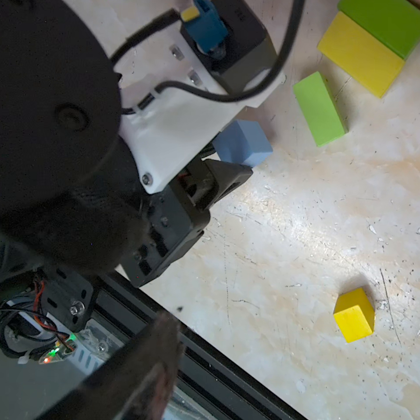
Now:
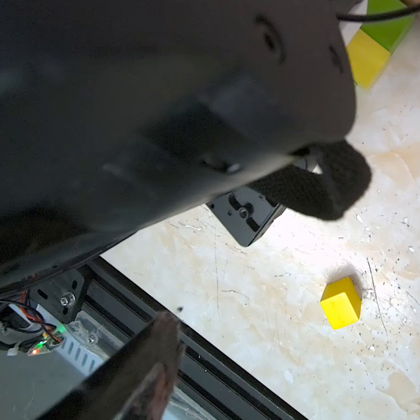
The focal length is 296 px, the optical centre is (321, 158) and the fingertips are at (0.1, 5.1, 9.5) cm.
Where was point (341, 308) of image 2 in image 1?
[354, 320]
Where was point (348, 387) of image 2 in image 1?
[361, 398]
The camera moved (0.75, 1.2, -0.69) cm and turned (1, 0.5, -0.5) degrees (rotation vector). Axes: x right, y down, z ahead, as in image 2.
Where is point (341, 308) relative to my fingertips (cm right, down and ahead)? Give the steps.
In image 1: (354, 320)
Lens distortion: small
Without the rotation = (354, 320) rotated by (-1, -0.5, 0.5) degrees = (350, 327)
Disparity in y = 327 - 308 = 19 px
Pixels from centre = 327 - 158 = 169 px
Depth = (focal length · move down - pixels from centre · move ahead) / disparity = (296 · 1.2 - 169 · (-0.69)) / 19 = (355.2 - (-116.61)) / 19 = 471.81 / 19 = 24.8 cm
Right of the camera ≈ 1.6 cm
Down from the camera ≈ 11.8 cm
From the fingertips = (right, down, depth) - fingertips = (1.6, 11.8, 24.8) - (0.1, 5.1, 9.5) = (1.5, 6.7, 15.3) cm
Would the fingertips close on that exact spot? no
